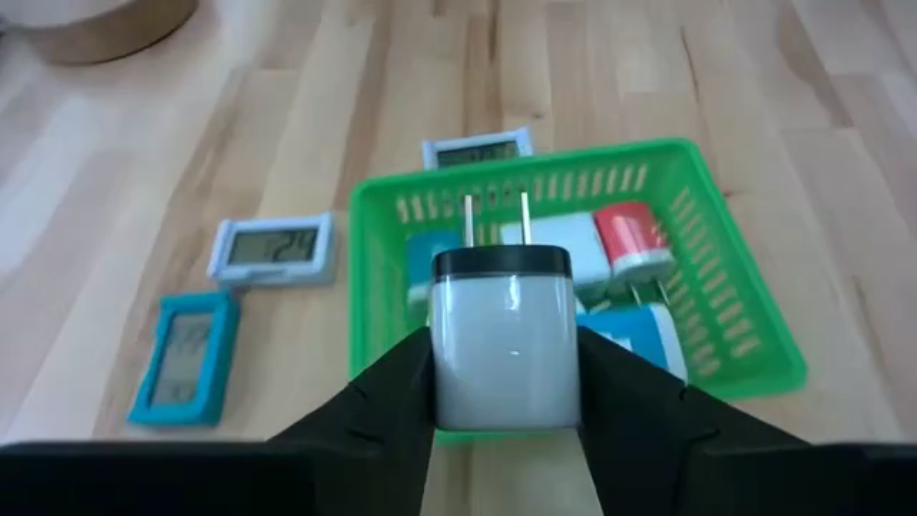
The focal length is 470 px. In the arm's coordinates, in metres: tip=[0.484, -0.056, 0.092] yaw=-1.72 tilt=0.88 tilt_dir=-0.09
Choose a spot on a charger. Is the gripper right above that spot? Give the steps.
Charger: pixel (505, 338)
Where the gripper would land: (505, 344)
Error right in the picture ~ -0.001 m
Error up in the picture ~ -0.008 m
Picture right, in the arm's axes = (cos(yaw), sin(yaw)) = (cos(-1.72), sin(-1.72)) = (-0.149, -0.989)
Picture up, in the arm's axes = (-sin(yaw), cos(yaw)) = (0.989, -0.149)
Move = error right * picture right + error up * picture up = -0.001 * (-0.149, -0.989) + (-0.008) * (0.989, -0.149) = (-0.008, 0.002) m
Target = tip + move = (0.484, -0.056) + (-0.008, 0.002) = (0.476, -0.054) m
Distance to move = sqrt((-0.008)**2 + 0.002**2) = 0.008 m
Lined up (within 0.02 m)? 0.008 < 0.02, so yes
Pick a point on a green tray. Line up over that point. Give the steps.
Green tray: pixel (745, 333)
Where the gripper would land: (505, 344)
Error right in the picture ~ 0.089 m
Error up in the picture ~ 0.023 m
Picture right, in the arm's axes = (cos(yaw), sin(yaw)) = (cos(-1.72), sin(-1.72)) = (-0.149, -0.989)
Picture up, in the arm's axes = (-sin(yaw), cos(yaw)) = (0.989, -0.149)
Move = error right * picture right + error up * picture up = 0.089 * (-0.149, -0.989) + 0.023 * (0.989, -0.149) = (0.009, -0.091) m
Target = tip + move = (0.484, -0.056) + (0.009, -0.091) = (0.493, -0.147) m
Distance to move = sqrt(0.009**2 + (-0.091)**2) = 0.091 m
Lined up to begin with (within 0.02 m)? 0.091 >= 0.02, so no
